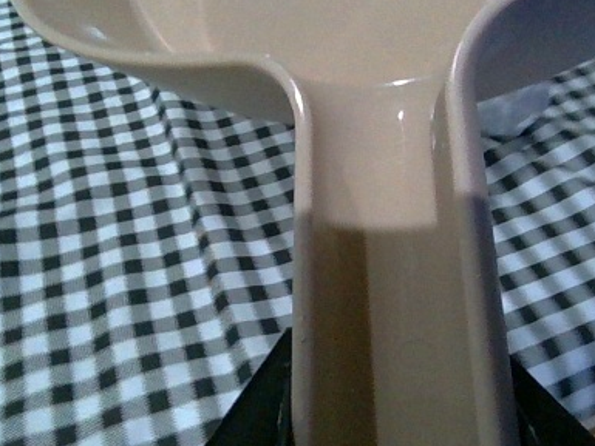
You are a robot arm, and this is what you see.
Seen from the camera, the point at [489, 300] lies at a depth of 0.078 meters.
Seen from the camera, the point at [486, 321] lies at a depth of 0.076 meters.
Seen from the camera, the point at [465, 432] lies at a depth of 0.076 meters.
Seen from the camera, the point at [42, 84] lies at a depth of 0.454 meters.
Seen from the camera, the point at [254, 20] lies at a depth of 0.194 meters.
